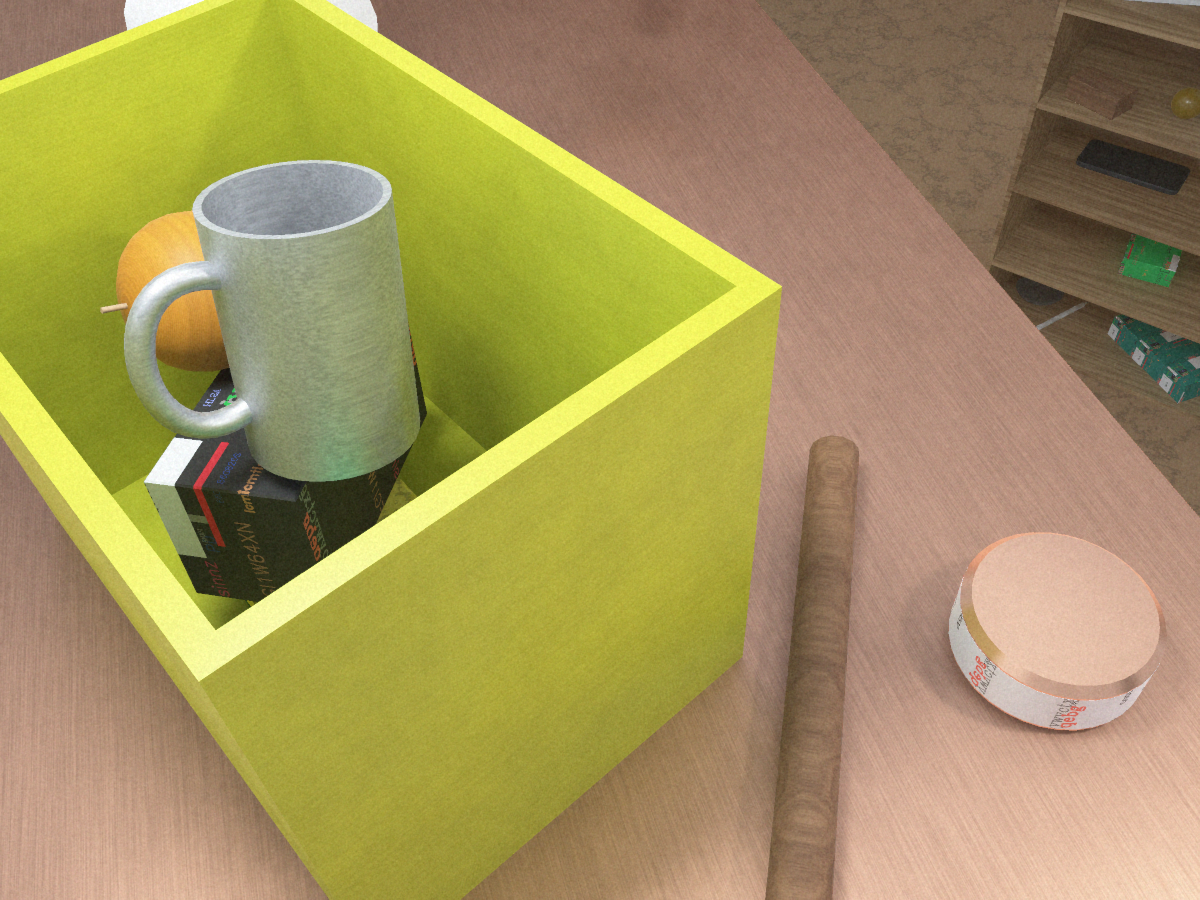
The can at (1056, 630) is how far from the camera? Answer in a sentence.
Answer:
The depth of the can at (1056, 630) is 46.9 centimetres.
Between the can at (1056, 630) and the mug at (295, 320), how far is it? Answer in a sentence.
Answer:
The actual distance between the mug at (295, 320) and the can at (1056, 630) is close to 33.3 centimetres.
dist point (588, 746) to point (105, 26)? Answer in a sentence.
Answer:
Point (588, 746) and point (105, 26) are 78.6 centimetres apart.
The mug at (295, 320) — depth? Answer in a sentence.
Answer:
The z-distance from the camera to the mug at (295, 320) is 38.4 centimetres.
